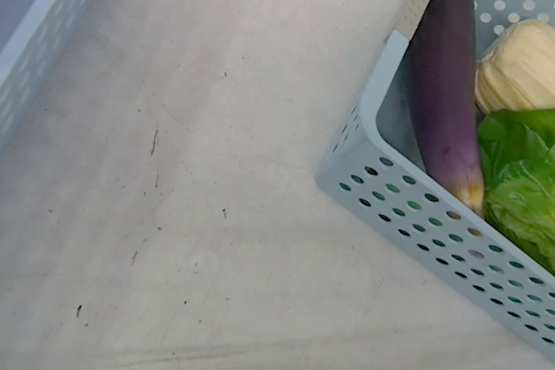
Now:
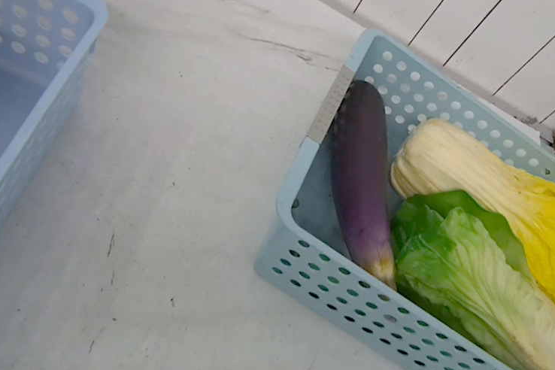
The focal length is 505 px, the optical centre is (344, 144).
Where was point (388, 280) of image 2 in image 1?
[478, 210]
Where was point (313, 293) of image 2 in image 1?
[385, 216]
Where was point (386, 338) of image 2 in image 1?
[463, 272]
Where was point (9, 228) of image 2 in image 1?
[36, 112]
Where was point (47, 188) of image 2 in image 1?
[79, 68]
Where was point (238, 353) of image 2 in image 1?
[297, 275]
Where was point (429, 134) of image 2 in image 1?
[529, 38]
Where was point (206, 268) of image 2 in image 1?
[262, 176]
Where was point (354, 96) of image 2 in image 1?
out of view
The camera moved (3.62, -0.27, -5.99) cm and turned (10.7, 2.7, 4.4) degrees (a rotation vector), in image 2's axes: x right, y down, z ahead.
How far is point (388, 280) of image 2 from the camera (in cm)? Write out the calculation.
Same point in image 1: (478, 210)
Lens distortion: small, but non-square pixels can throw off triangulation
Depth by eye: about 33.4 cm
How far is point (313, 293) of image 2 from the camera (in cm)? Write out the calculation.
Same point in image 1: (385, 216)
Lens distortion: small, but non-square pixels can throw off triangulation
Depth by eye: about 34.2 cm
